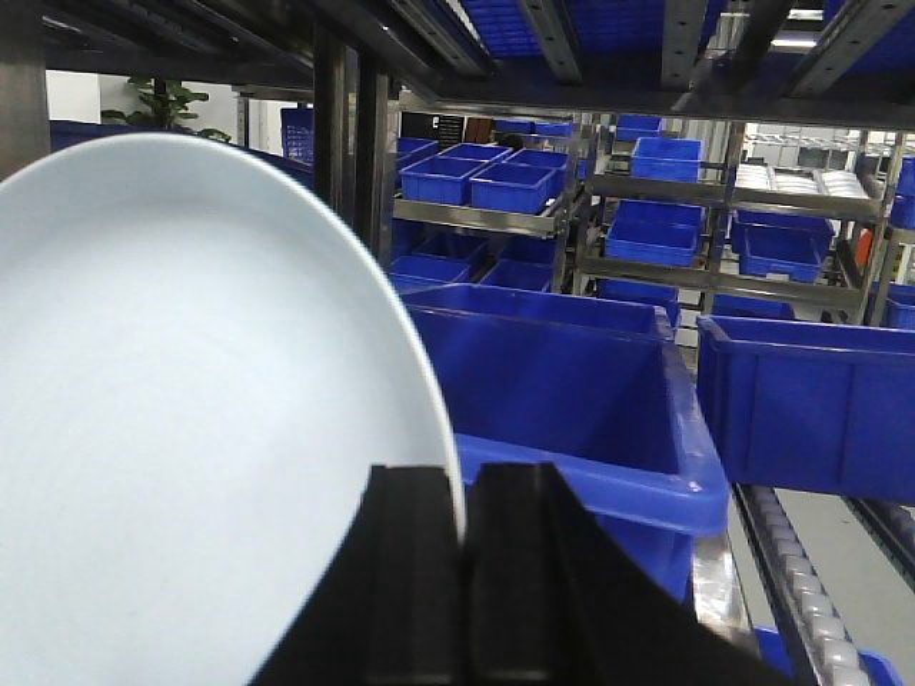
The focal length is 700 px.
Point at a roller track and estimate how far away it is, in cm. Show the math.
Location: (815, 586)
Endpoints: (768, 601), (818, 579)
Apparent size = √((818 − 768)² + (601 − 579)²) = 55 px
Real size ≈ 4.5 cm
Distance = focal length × real size / apparent size = 700 × 4.5 / 55 = 57.3 cm
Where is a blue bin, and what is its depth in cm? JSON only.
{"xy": [558, 388], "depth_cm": 72.1}
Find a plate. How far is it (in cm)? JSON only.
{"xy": [188, 430], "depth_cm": 17.5}
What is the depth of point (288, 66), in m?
1.096
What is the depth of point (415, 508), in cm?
10.4
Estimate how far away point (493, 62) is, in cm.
98.8
